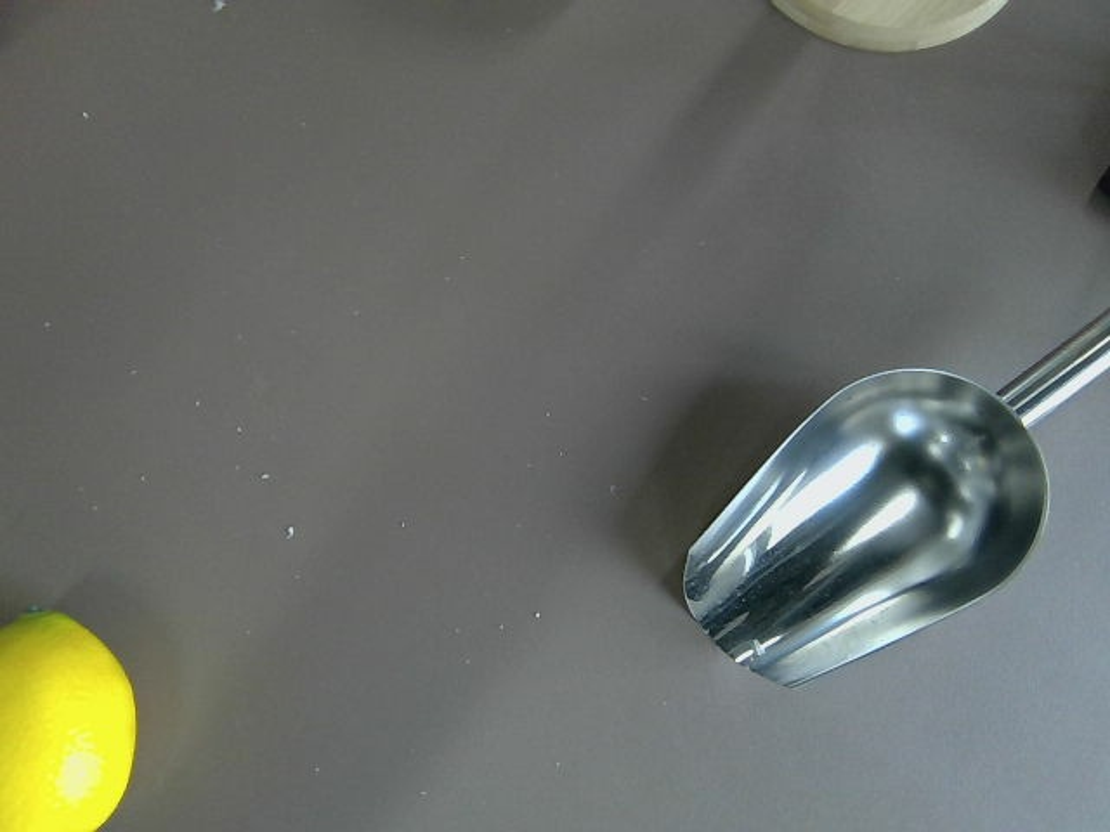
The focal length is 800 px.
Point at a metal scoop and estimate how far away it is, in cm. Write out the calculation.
Location: (899, 503)
Edges: (860, 382), (970, 602)
Size in pixels = sqrt((970 - 860)^2 + (602 - 382)^2) = 246 px
Real size: about 9.7 cm
Depth = focal length * real size / size in pixels = 800 * 9.7 / 246 = 31.5 cm
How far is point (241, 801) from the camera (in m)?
0.334
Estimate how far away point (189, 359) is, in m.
0.360
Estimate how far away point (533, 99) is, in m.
0.380
